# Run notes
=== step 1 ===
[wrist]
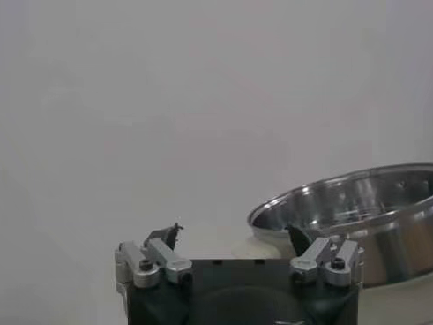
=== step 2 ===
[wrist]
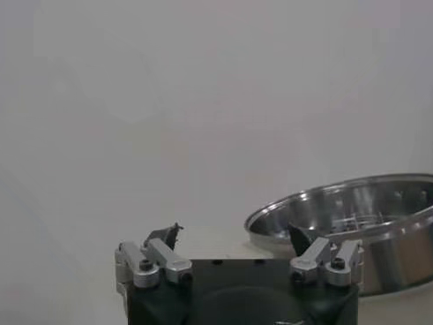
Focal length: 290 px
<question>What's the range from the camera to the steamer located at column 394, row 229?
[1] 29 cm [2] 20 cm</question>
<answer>[1] 29 cm</answer>
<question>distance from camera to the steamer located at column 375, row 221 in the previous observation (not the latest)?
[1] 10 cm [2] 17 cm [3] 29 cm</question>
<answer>[3] 29 cm</answer>
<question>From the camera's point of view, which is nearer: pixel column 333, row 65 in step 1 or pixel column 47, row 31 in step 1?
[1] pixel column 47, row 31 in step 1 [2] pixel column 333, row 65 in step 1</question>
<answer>[1] pixel column 47, row 31 in step 1</answer>
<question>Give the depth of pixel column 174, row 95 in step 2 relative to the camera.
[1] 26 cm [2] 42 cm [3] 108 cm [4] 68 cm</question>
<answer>[4] 68 cm</answer>
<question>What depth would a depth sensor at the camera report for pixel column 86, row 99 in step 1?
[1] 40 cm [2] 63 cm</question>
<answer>[2] 63 cm</answer>
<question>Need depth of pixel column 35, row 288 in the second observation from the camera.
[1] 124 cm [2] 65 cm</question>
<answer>[2] 65 cm</answer>
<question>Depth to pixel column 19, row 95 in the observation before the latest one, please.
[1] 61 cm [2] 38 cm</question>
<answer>[1] 61 cm</answer>
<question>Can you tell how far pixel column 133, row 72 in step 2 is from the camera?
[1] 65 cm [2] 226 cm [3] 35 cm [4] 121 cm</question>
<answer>[1] 65 cm</answer>
